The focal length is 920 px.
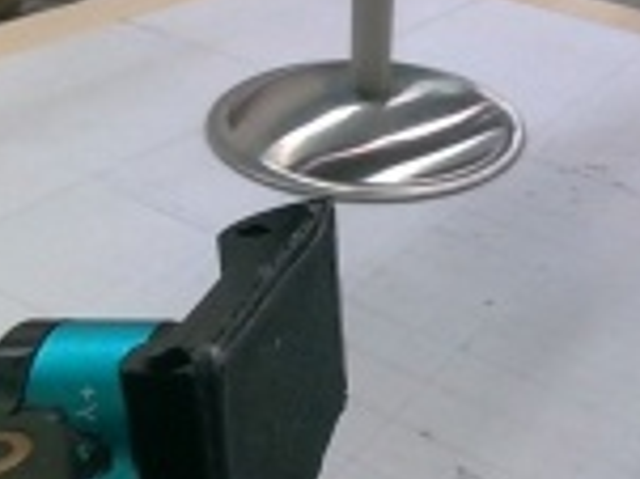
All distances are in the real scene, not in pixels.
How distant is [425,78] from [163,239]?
165 millimetres

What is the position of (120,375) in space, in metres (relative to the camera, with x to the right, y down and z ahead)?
(-0.015, 0.010, 0.076)

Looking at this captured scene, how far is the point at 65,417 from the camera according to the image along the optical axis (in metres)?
0.078

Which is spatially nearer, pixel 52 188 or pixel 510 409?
pixel 510 409

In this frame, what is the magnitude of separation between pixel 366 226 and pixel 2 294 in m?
0.129

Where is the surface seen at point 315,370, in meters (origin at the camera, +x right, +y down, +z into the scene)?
(0.000, 0.013, 0.096)

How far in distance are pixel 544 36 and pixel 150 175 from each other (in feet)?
0.889

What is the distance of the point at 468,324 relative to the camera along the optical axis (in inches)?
12.44

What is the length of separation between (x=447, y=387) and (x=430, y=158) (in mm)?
142

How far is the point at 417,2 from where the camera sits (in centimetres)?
59.8

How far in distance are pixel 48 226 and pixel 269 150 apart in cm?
9.4

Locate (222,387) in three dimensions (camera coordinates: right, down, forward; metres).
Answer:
(-0.007, 0.011, 0.075)

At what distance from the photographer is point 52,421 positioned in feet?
0.243

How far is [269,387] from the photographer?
8.4 cm

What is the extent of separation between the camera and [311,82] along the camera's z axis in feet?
1.501

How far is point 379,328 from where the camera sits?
12.45 inches

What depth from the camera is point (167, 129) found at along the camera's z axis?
44.4cm

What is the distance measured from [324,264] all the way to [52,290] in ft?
0.844

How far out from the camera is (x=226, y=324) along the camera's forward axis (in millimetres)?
79
